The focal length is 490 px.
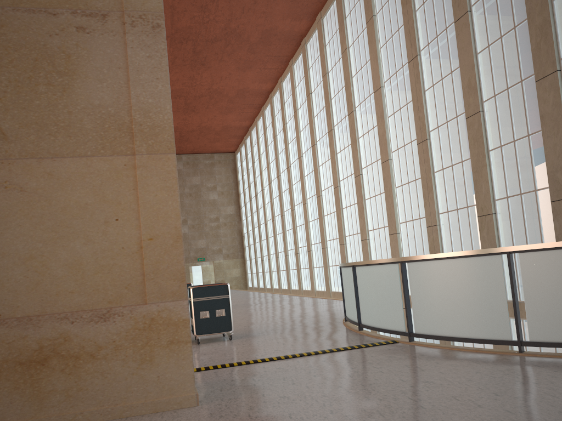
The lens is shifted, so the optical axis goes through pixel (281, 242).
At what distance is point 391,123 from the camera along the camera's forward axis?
2263 cm

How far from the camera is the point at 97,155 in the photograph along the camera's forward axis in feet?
21.7

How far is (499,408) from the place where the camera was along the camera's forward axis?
533 centimetres

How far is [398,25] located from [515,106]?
8449 millimetres

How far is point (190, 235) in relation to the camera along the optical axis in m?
60.2

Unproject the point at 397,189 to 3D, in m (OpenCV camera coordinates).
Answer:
(5.42, -2.44, 22.57)

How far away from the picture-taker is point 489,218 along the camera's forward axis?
645 inches

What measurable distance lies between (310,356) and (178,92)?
35611 millimetres

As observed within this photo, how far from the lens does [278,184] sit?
42.6m

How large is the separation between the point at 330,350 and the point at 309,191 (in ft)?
84.7

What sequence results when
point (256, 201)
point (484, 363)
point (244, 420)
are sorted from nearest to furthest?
point (244, 420) < point (484, 363) < point (256, 201)

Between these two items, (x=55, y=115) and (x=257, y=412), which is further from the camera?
(x=55, y=115)

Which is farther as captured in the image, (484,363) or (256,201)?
(256,201)

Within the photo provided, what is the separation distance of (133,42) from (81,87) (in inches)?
38.4

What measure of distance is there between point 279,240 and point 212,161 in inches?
853

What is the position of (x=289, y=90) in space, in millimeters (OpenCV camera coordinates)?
(662, -11808, 37787)

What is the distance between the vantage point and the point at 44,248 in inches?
251

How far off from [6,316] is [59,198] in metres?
1.65

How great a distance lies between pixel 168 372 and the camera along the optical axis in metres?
6.60

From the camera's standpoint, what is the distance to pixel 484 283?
8.40 m

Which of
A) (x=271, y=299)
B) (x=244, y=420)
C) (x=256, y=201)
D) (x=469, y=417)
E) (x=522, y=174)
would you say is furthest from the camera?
(x=256, y=201)

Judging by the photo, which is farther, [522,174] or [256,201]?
[256,201]

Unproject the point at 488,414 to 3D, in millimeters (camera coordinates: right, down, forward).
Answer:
(2208, 1834, 5162)
